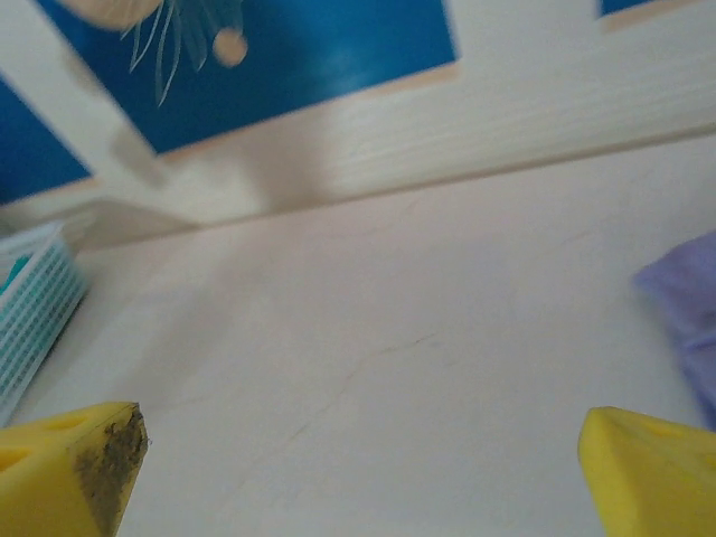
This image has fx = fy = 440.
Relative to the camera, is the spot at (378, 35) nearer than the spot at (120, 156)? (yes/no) Yes
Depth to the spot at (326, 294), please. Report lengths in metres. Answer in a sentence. The depth is 0.465 m.
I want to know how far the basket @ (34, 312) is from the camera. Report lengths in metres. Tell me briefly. Close to 0.571 m.
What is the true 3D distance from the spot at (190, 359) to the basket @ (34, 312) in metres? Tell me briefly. Roughly 0.263 m in a straight line.
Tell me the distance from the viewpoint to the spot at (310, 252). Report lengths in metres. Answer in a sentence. I'd say 0.528 m.
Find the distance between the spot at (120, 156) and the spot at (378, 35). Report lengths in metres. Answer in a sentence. They're about 0.402 m apart.
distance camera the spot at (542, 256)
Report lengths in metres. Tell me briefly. Around 0.391 m.
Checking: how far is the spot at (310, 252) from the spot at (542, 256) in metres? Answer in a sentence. That's roughly 0.259 m.
